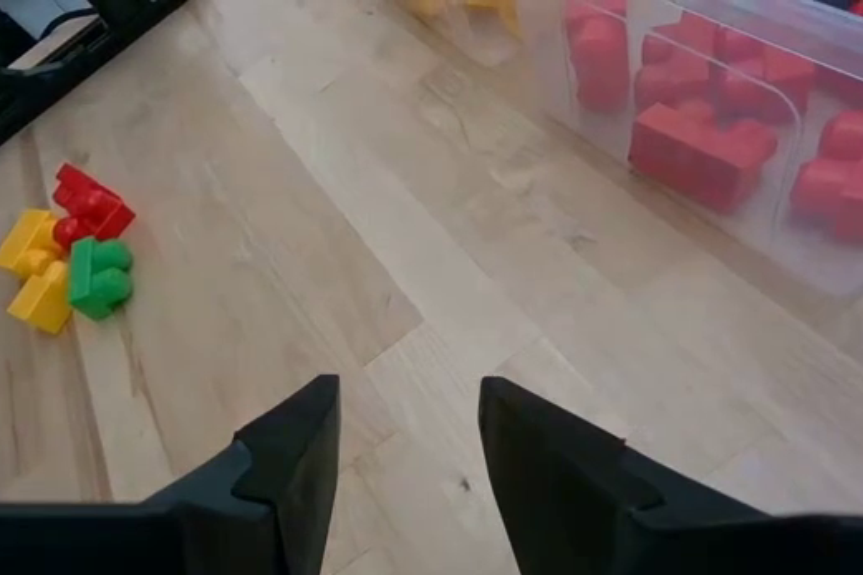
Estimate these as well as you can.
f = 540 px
What displacement of the yellow block at x=28, y=249, in camera-frame left/right, up/down and forward/back, would make it coincide with the red block at x=100, y=217?
=> Right 64 millimetres; up 27 millimetres; back 1 millimetre.
To move the green block at x=100, y=264 onto the spot where the yellow block at x=28, y=249 is, which way and how far in camera left/right, up/down and forward/back?
=> Left 83 millimetres; up 16 millimetres; forward 38 millimetres.
